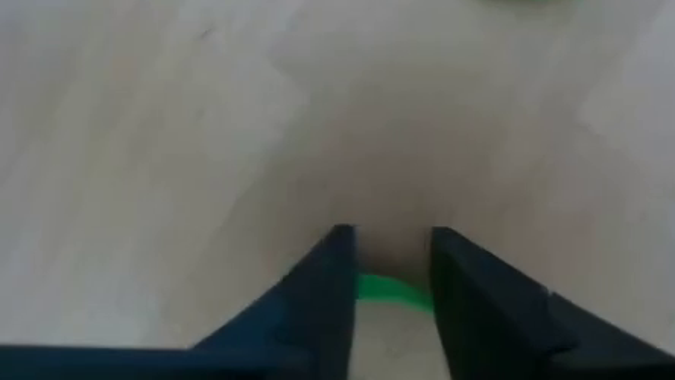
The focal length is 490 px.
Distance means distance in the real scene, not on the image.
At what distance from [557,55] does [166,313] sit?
0.082 m

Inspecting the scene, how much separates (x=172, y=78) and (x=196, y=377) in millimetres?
65

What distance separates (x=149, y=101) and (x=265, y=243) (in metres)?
0.034

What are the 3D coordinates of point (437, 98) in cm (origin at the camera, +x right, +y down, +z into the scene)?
(1.8, -1.6, 8.6)

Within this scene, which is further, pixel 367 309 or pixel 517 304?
pixel 367 309

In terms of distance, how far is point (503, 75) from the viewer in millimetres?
85

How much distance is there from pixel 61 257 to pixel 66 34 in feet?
0.133

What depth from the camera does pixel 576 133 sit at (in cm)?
8.6

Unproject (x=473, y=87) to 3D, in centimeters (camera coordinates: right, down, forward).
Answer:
(2.4, -1.8, 8.6)

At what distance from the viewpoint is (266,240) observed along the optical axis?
86 mm

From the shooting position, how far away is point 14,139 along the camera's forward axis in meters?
0.090

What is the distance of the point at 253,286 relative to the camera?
8.8cm

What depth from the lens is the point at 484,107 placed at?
86mm

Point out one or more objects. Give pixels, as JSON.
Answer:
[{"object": "green band", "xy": [377, 291]}]

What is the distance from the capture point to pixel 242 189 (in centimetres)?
8.4

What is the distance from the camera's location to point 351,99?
87 millimetres
